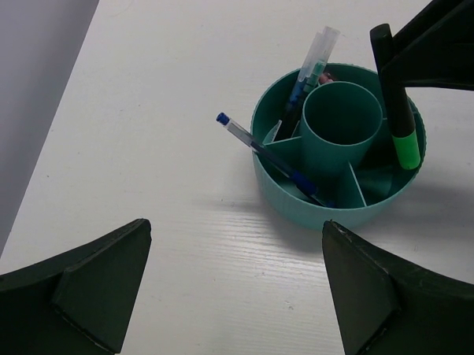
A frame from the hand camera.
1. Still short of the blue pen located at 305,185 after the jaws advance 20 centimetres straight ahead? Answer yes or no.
No.
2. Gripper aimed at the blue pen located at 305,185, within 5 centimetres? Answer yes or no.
No.
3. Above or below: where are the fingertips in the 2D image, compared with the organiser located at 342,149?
Below.
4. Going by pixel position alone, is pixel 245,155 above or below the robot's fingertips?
Above.
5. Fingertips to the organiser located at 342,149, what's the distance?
12.7 centimetres.
